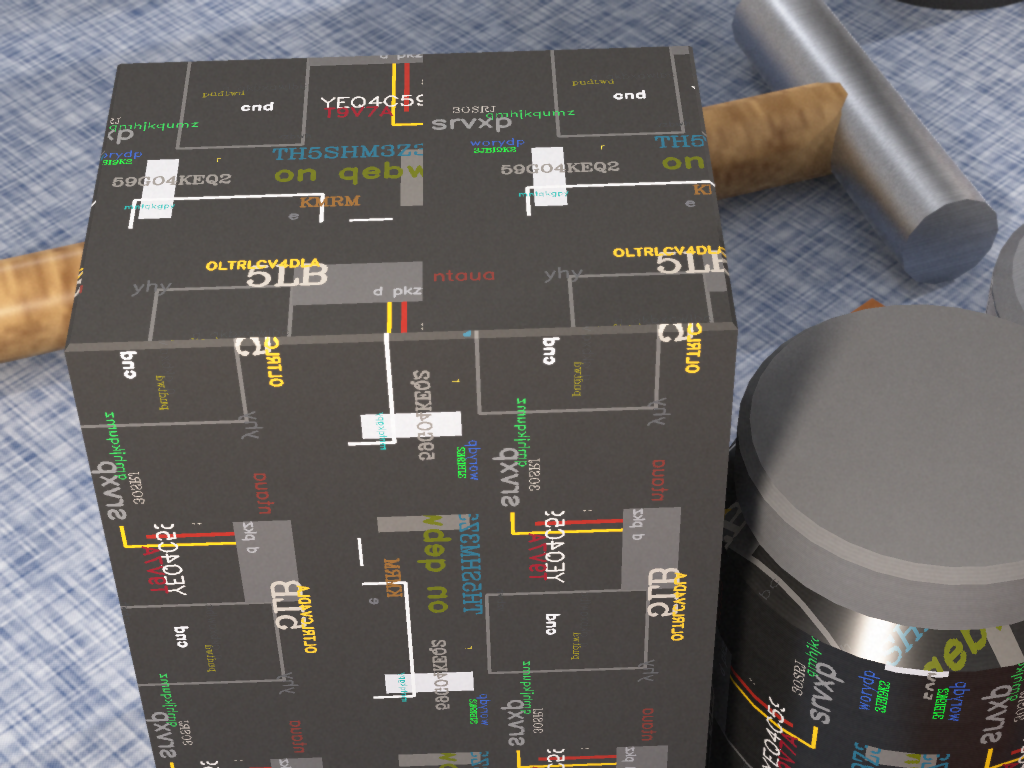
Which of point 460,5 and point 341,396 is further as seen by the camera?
point 460,5

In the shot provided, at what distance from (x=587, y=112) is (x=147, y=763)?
182mm

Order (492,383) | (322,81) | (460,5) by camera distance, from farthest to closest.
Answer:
(460,5), (322,81), (492,383)

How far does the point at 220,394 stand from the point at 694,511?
2.93 inches

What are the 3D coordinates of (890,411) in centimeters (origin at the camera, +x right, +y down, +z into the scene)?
(6.4, 0.5, 35.8)

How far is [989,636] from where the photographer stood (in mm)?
342

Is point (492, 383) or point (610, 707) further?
point (610, 707)

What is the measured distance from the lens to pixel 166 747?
356 millimetres

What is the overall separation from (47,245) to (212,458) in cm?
26.7

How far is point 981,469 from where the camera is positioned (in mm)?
347

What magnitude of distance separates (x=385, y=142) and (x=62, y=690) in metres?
0.178

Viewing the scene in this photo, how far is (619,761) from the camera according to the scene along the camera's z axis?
36.3 centimetres

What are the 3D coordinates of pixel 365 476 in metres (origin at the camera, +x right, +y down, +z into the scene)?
(-0.022, 0.014, 0.313)

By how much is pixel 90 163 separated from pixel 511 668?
28.9 centimetres

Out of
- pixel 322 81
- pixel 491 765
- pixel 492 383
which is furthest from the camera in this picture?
pixel 491 765

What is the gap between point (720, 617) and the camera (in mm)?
374

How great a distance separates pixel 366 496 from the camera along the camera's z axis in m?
0.316

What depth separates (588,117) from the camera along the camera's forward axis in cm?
33.1

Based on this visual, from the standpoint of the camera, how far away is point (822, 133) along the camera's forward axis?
557 mm

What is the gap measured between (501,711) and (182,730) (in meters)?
0.054

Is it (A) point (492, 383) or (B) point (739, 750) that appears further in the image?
(B) point (739, 750)

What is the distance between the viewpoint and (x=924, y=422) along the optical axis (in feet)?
1.166

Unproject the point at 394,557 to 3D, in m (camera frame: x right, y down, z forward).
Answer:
(-0.018, 0.027, 0.325)
